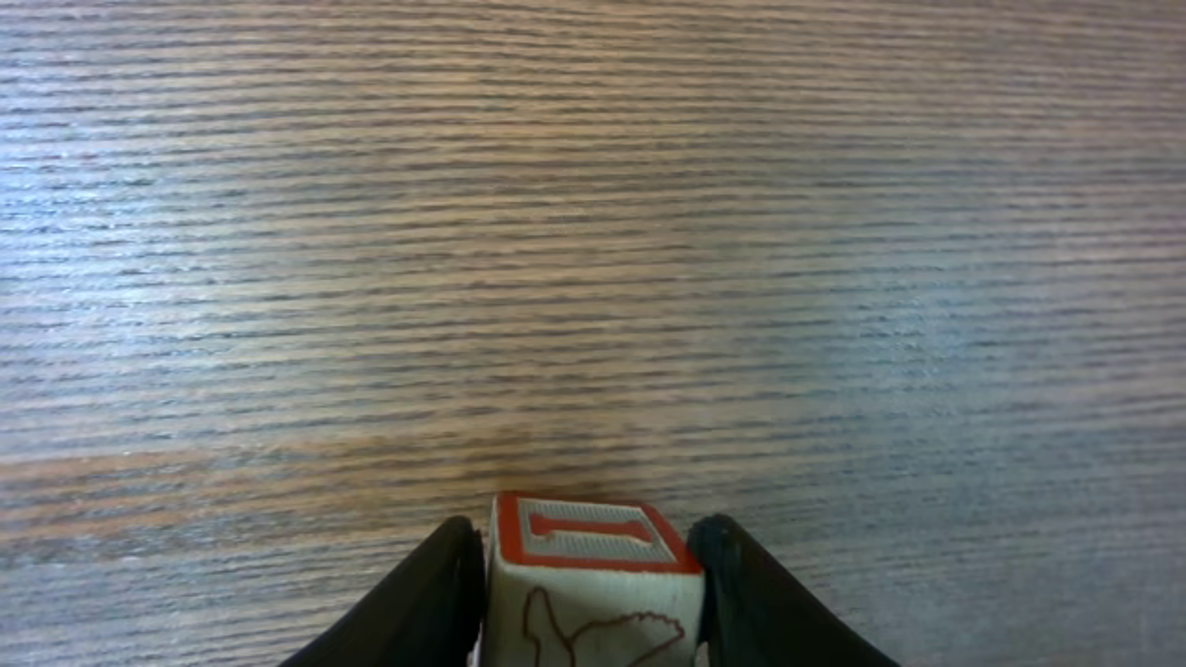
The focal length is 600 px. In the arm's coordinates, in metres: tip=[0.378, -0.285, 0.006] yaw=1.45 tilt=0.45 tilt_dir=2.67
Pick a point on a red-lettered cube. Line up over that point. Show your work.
Red-lettered cube: pixel (593, 591)
Where the gripper would land: (587, 547)
Gap right in the picture: about -0.001 m
Gap up in the picture: about 0.002 m
Picture right, in the arm's axes = (cos(yaw), sin(yaw)) = (cos(1.45), sin(1.45)) = (0.121, 0.993)
Picture up, in the arm's axes = (-sin(yaw), cos(yaw)) = (-0.993, 0.121)
Move = gap right * picture right + gap up * picture up = -0.001 * (0.121, 0.993) + 0.002 * (-0.993, 0.121) = (-0.002, -0.001) m
Target = tip + move = (0.378, -0.285) + (-0.002, -0.001) = (0.376, -0.286) m
Length of the move = sqrt((-0.002)^2 + (-0.001)^2) = 0.002 m
Already lined up (within 0.02 m)? 0.002 < 0.02, so yes
